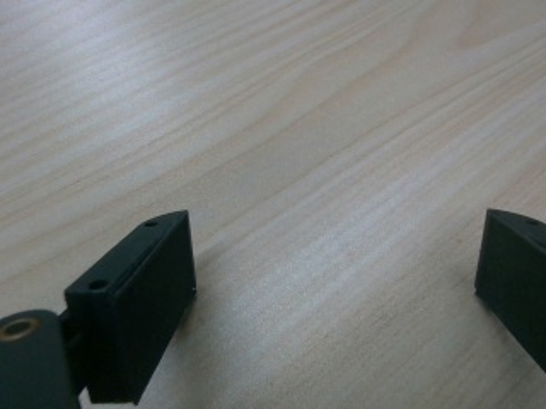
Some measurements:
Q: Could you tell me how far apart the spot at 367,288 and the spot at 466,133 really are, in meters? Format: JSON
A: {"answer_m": 0.070}
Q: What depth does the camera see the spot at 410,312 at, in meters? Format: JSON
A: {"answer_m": 0.100}
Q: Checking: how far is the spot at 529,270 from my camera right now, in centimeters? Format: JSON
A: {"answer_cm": 6.9}
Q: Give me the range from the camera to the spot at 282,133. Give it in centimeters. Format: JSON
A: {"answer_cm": 13.3}
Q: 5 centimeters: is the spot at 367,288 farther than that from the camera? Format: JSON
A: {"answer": true}
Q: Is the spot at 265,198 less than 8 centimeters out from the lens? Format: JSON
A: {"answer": false}
